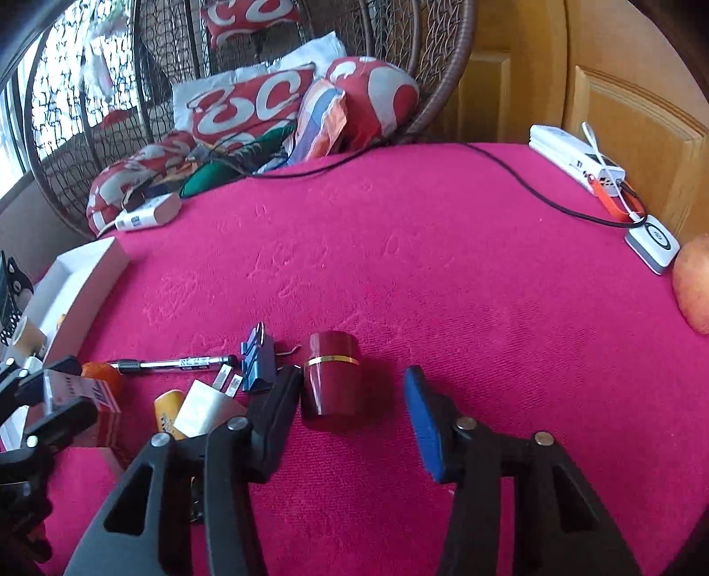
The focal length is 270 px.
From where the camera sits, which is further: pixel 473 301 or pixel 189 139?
pixel 189 139

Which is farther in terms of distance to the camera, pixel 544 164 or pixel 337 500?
pixel 544 164

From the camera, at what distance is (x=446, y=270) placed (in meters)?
0.173

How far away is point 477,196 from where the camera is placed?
8.87 inches

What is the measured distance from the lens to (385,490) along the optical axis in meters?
0.098

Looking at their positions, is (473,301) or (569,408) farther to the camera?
(473,301)

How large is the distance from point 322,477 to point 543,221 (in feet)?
0.830

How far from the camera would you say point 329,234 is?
0.216 meters

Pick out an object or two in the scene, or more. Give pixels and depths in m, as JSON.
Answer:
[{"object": "clip", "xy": [256, 356], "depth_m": 0.133}, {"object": "red cloth", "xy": [399, 247], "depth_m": 0.194}, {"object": "red jar", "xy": [331, 376], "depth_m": 0.109}]

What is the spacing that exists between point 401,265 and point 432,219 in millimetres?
59

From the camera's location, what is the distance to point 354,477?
0.104 meters

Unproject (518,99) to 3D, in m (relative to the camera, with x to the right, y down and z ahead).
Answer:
(0.301, -0.359, 0.322)

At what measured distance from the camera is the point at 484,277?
16.5 cm

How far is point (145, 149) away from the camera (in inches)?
17.69

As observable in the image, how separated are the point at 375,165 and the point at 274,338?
233 mm

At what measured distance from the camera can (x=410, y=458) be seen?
0.106m

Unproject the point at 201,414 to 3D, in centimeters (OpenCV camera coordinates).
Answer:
(-7.0, 5.4, 10.5)

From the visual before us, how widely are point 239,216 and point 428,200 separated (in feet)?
0.633
